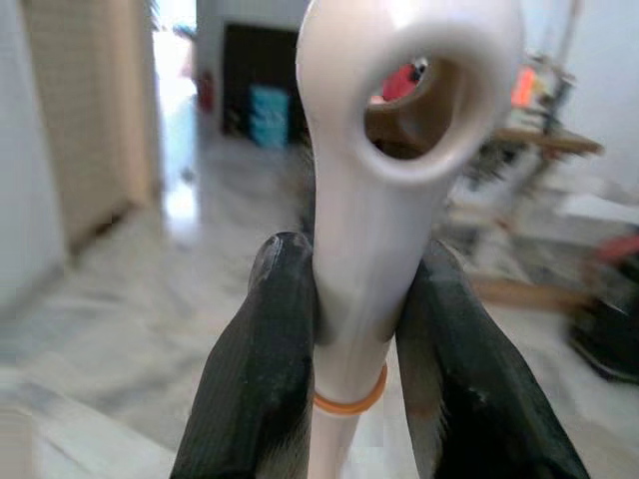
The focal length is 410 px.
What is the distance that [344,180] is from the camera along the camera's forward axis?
0.207 feet

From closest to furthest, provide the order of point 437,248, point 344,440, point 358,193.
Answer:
point 358,193 → point 437,248 → point 344,440

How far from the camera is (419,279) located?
0.079m

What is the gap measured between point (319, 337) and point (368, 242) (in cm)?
3.2

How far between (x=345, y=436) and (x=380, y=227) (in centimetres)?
8.3

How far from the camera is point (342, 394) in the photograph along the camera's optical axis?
104mm

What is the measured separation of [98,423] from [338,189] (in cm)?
114.3

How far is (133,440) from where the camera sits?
94.8cm

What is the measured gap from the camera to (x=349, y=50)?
0.213ft

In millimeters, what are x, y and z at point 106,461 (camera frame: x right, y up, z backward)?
(-484, -498, -907)

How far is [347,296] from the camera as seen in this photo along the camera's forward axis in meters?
0.078

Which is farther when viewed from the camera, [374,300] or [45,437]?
[45,437]

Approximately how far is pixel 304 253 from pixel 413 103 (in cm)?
3.5

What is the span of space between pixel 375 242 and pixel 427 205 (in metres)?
0.010

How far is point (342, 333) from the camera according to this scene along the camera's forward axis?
0.086 meters

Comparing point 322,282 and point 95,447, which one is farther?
point 95,447

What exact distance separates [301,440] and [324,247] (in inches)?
1.26

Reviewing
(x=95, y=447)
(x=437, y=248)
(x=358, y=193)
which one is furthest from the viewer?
(x=95, y=447)

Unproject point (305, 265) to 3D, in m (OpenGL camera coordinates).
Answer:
(-0.003, -0.005, -0.079)

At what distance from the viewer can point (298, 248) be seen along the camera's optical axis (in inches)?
3.32

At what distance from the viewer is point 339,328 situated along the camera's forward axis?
0.085 m

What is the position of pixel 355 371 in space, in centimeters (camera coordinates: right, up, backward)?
(0.8, -3.2, -9.7)

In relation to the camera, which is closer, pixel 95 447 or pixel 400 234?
pixel 400 234
